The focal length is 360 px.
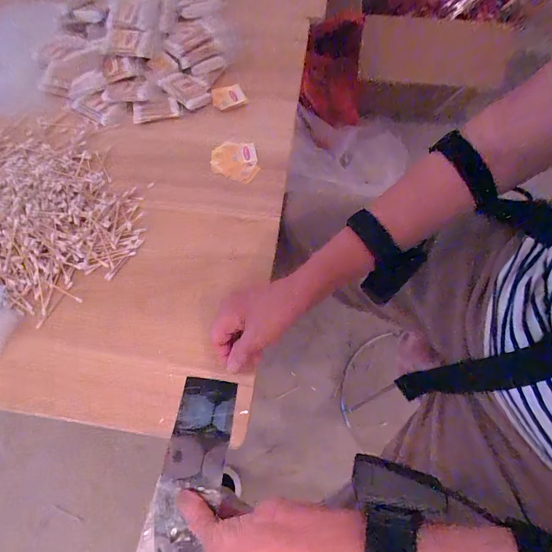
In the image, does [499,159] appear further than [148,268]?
No

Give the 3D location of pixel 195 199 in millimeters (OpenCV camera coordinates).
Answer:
(-121, -112, 530)

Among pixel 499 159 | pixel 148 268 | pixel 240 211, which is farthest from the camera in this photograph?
pixel 240 211

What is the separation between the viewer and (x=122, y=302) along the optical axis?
448mm

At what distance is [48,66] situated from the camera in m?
0.629

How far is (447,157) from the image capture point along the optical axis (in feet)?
1.157

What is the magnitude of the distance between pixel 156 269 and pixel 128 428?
198 millimetres

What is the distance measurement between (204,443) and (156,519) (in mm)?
80

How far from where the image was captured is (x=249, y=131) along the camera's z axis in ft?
1.909

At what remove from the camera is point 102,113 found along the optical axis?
583 millimetres

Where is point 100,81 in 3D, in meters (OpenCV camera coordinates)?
(-0.289, -0.319, 0.584)

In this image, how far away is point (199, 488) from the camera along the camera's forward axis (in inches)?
13.75

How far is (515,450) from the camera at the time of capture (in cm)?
34.5

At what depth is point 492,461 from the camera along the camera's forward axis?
350 mm

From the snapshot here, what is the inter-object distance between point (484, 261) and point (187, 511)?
1.258ft

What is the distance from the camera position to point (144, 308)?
446 millimetres

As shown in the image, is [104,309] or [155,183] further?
[155,183]

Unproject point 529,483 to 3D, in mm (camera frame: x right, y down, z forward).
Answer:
(221, 182, 327)

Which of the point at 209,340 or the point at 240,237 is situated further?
the point at 240,237

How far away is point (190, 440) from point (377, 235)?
0.958 feet

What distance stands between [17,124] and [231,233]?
0.459 meters

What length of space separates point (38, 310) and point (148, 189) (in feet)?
0.730

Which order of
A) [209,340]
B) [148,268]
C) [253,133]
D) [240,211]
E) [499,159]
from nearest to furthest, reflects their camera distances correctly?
1. [499,159]
2. [209,340]
3. [148,268]
4. [240,211]
5. [253,133]
